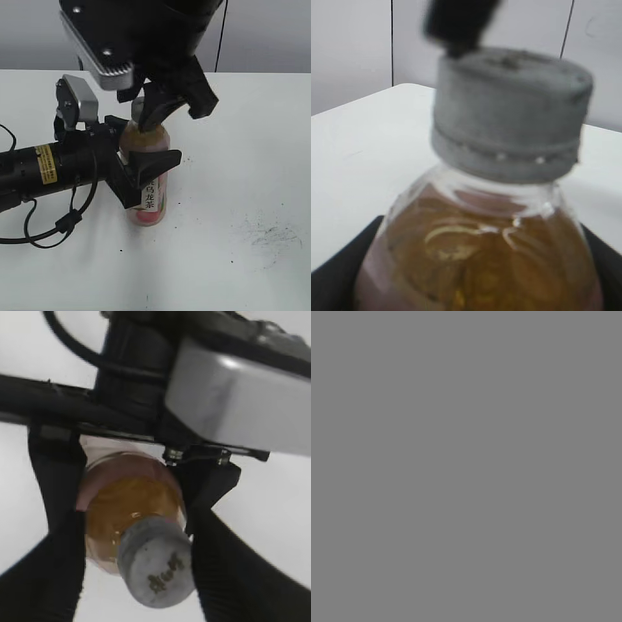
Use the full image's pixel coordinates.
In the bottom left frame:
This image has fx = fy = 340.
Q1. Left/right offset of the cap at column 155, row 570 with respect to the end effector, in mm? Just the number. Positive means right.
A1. +5

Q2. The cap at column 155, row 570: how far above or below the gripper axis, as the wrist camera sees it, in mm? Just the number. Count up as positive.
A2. -8

